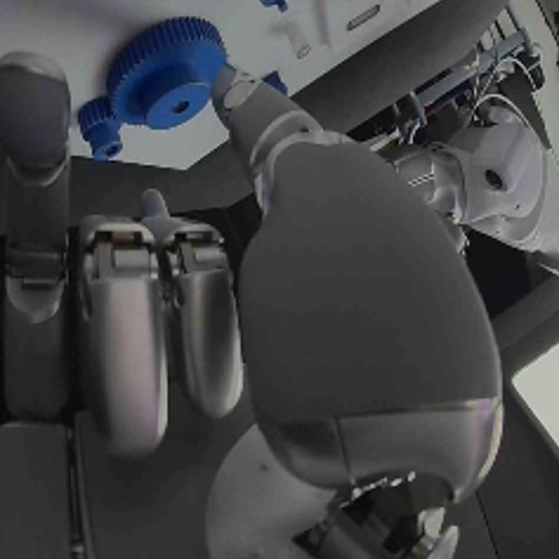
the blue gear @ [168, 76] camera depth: 120 millimeters
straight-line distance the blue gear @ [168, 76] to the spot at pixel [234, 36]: 47 millimeters
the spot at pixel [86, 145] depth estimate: 158 millimeters
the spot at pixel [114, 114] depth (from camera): 126 millimeters
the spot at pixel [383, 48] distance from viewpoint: 279 millimeters
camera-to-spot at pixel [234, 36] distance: 143 millimeters
